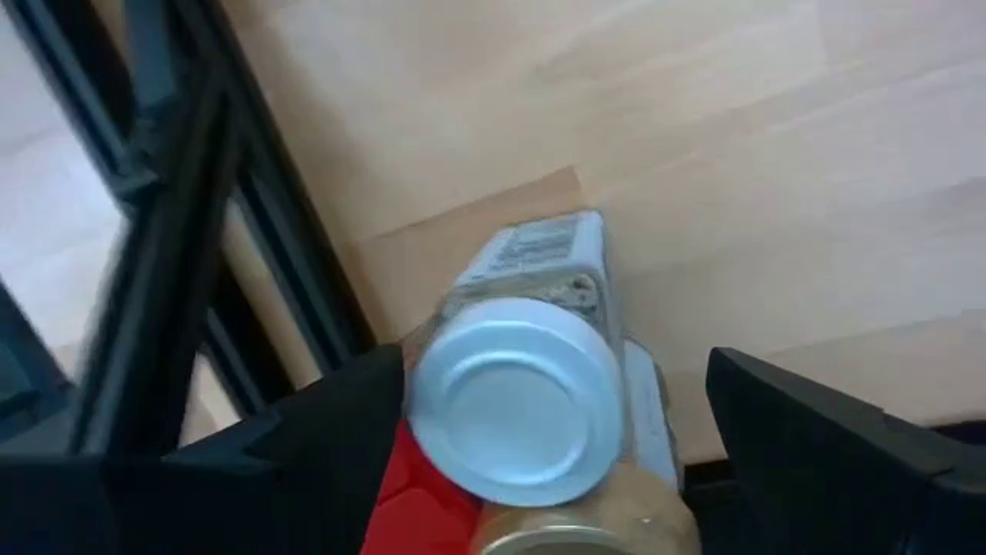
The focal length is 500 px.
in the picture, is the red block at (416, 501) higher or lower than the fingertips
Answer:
lower
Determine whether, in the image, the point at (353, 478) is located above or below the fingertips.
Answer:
below
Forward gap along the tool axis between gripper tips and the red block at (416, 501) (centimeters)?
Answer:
2.1 cm
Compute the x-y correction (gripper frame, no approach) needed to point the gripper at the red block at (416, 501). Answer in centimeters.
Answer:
3.4 cm to the left and 5.7 cm down
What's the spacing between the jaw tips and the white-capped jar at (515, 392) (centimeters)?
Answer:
0.9 cm
